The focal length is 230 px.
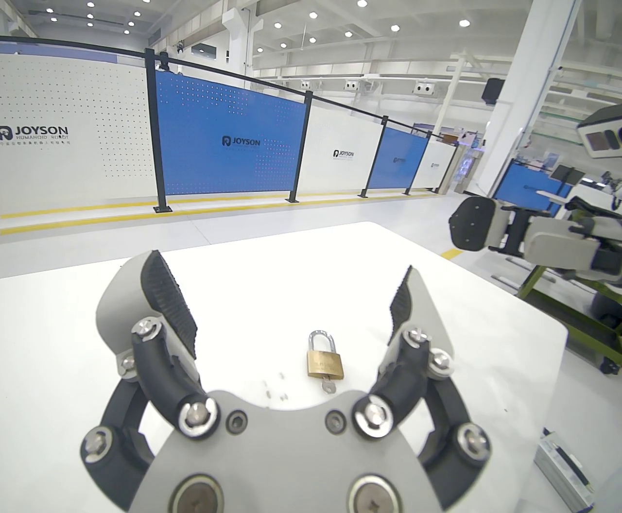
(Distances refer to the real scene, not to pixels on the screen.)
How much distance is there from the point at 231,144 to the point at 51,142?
1297 millimetres

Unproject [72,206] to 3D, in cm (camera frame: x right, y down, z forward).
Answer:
(-168.7, -40.4, 167.3)

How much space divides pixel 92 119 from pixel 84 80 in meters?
0.237

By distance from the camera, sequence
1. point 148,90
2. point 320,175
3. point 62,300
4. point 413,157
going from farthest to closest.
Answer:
point 413,157
point 320,175
point 148,90
point 62,300

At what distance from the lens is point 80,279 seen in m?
0.366

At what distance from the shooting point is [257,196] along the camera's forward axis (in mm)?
2672

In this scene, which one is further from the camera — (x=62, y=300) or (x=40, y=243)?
(x=40, y=243)

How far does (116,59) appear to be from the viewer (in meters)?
1.396

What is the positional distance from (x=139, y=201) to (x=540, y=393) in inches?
95.90

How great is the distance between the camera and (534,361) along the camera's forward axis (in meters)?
0.380

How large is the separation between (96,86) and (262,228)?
1485mm

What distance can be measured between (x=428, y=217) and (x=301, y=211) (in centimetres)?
199.2

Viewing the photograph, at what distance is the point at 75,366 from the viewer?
251 millimetres

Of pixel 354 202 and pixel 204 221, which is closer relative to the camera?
pixel 204 221

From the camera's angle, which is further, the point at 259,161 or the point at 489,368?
the point at 259,161

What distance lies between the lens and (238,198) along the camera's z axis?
2.500 meters

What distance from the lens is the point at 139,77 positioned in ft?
4.971

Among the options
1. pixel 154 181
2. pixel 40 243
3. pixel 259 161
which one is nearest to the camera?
pixel 40 243

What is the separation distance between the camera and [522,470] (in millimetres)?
226

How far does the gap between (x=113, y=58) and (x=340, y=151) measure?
2.400m

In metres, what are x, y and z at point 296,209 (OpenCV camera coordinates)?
(0.027, -0.560, 2.604)

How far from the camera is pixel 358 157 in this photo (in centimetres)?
324.1

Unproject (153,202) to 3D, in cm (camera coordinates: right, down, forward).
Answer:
(-122.8, -49.8, 200.0)
